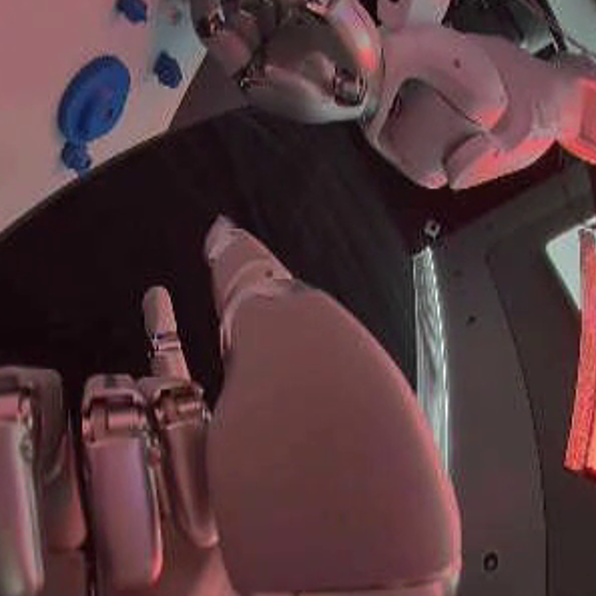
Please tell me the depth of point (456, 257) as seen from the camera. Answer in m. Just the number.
2.27
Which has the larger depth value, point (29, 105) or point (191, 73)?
point (191, 73)
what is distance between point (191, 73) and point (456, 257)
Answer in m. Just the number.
2.54
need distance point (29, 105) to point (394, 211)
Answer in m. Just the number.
2.73
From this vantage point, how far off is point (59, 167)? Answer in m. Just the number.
0.16
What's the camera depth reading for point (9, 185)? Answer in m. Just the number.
0.11
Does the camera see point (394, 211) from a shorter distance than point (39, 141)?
nope
